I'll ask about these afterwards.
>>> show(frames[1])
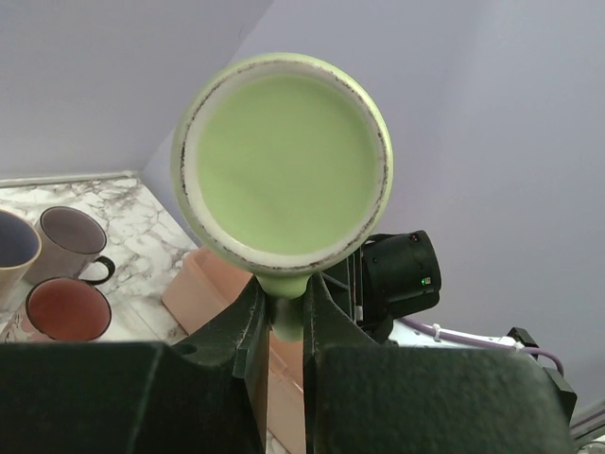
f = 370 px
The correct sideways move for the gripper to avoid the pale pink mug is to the right.
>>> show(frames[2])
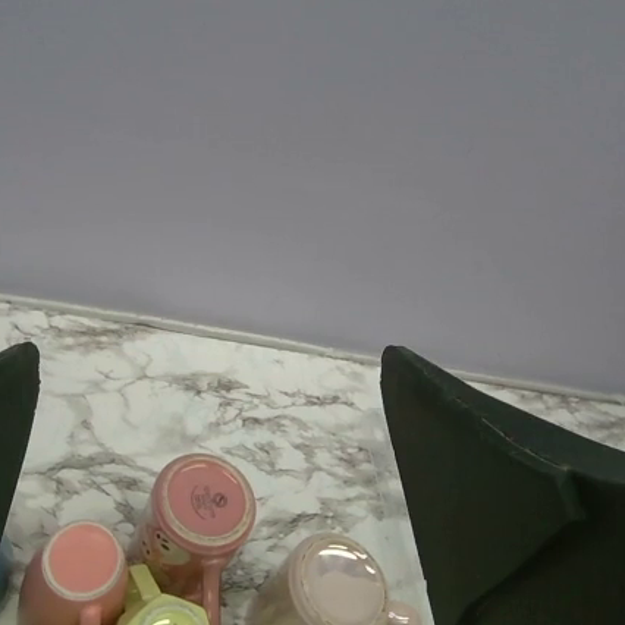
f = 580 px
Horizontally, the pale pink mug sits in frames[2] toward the left.
